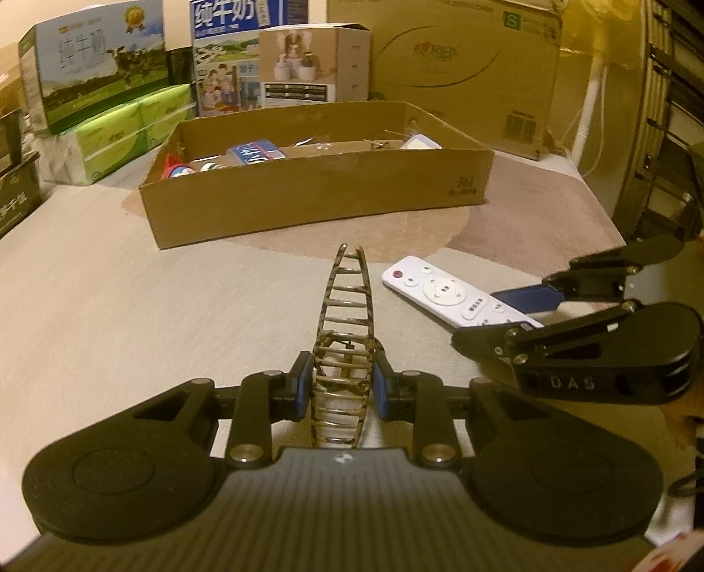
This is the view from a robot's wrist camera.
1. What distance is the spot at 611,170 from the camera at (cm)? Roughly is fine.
About 74 cm from the camera.
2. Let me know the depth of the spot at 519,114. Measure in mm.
About 440 mm.
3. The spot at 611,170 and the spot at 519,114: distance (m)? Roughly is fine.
Looks like 0.64 m.
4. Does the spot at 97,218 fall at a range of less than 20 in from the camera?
yes
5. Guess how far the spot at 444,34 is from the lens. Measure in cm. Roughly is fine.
Approximately 40 cm.
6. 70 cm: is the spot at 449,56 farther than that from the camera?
no
